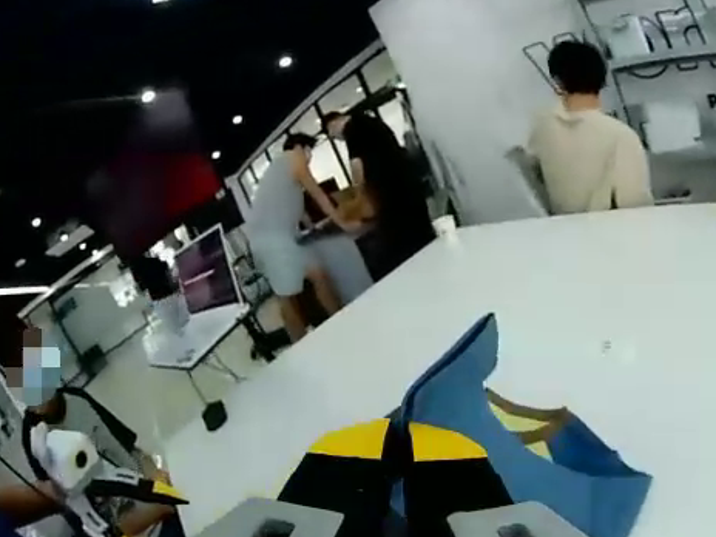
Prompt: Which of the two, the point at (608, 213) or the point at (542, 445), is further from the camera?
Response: the point at (608, 213)

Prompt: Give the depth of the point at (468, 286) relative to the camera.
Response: 0.710 m

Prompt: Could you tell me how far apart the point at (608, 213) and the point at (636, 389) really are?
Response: 0.634 m

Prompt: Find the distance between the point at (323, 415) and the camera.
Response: 0.507 m

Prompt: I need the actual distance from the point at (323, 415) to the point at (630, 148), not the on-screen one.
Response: 1.034 m

